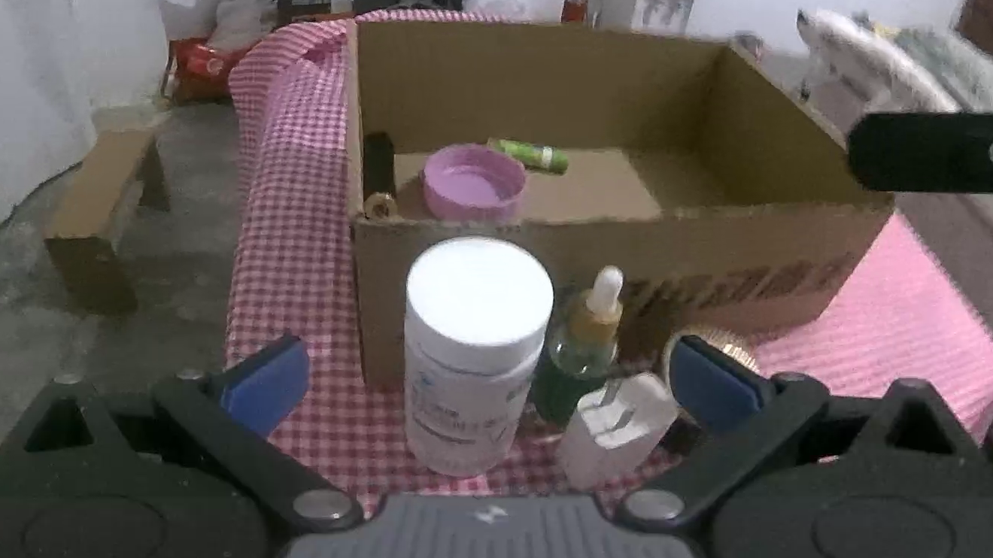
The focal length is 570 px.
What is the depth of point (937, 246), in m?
0.59
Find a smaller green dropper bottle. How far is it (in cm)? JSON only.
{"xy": [587, 344], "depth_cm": 22.9}
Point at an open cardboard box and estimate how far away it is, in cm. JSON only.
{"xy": [711, 254], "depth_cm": 25.1}
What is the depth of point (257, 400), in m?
0.10
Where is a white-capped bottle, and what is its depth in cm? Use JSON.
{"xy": [474, 359], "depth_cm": 18.1}
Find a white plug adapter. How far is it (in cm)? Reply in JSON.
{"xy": [617, 427], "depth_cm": 21.6}
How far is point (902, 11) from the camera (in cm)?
204.3
